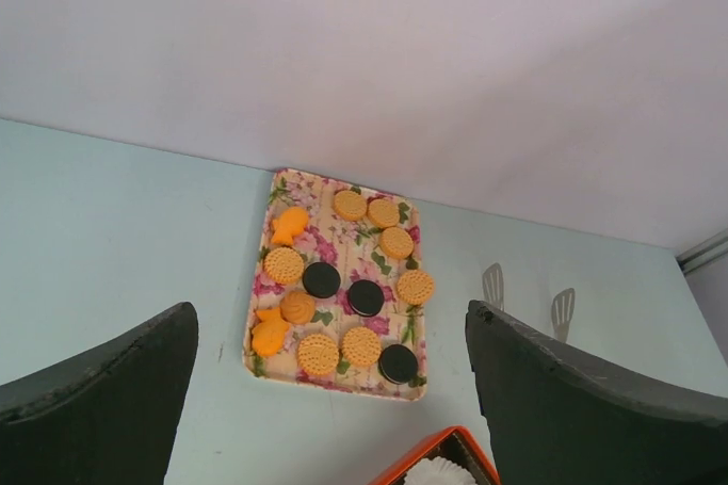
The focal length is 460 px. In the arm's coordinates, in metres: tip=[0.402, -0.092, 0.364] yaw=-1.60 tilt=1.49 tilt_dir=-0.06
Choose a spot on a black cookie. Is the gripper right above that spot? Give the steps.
Black cookie: pixel (319, 276)
Going straight down, the gripper lands at: (222, 480)
Error right in the picture ≈ 0.083 m
Error up in the picture ≈ 0.226 m
Picture right, in the arm's axes = (cos(yaw), sin(yaw)) = (cos(-1.60), sin(-1.60)) = (-0.029, -1.000)
Picture up, in the arm's axes = (-sin(yaw), cos(yaw)) = (1.000, -0.029)
Move = error right * picture right + error up * picture up = 0.083 * (-0.029, -1.000) + 0.226 * (1.000, -0.029) = (0.224, -0.090) m
Target = tip + move = (0.402, -0.092) + (0.224, -0.090) = (0.626, -0.182) m
Length of the move = sqrt(0.224^2 + (-0.090)^2) = 0.241 m
Lined up (within 0.02 m)? 0.241 >= 0.02, so no
